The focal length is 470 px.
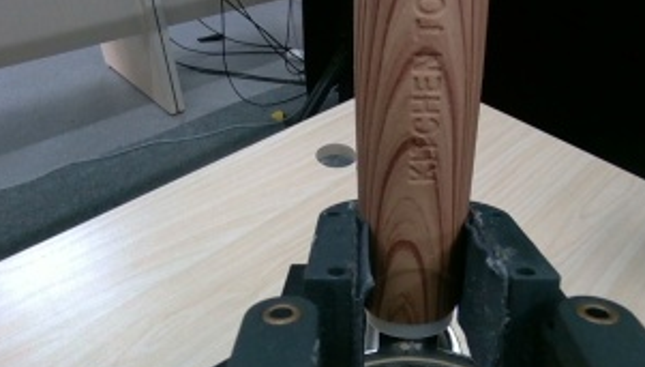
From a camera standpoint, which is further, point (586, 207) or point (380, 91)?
point (586, 207)

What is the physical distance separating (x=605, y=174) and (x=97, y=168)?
144.8cm

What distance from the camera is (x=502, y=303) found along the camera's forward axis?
0.241 ft

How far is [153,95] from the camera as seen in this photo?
6.047 feet

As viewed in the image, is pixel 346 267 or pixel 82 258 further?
pixel 82 258

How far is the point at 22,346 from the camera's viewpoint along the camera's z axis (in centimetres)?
37.3

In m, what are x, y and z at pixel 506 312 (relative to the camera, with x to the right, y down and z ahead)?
(0.030, 0.021, 0.073)

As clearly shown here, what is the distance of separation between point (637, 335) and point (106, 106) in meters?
1.976

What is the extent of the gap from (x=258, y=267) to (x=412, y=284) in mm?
353

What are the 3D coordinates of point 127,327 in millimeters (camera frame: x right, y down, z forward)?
(-155, 116, 386)

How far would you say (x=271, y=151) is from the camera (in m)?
0.572

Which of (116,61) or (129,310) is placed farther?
(116,61)

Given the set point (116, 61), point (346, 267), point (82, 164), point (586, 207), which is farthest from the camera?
point (116, 61)

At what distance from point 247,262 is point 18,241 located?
1.127 m

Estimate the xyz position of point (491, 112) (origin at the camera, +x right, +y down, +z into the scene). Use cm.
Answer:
(24.5, -10.3, 65.6)

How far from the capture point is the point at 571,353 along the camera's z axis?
2.38 inches

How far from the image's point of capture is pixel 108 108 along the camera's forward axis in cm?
181.6

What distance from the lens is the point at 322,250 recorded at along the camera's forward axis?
0.086 metres

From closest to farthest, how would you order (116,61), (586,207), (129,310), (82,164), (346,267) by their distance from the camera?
(346,267) → (129,310) → (586,207) → (82,164) → (116,61)

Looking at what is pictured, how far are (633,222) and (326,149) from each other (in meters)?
0.366

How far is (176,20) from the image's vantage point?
161.4 cm

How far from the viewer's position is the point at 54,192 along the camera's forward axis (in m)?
1.449

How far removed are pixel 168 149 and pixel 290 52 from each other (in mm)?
779
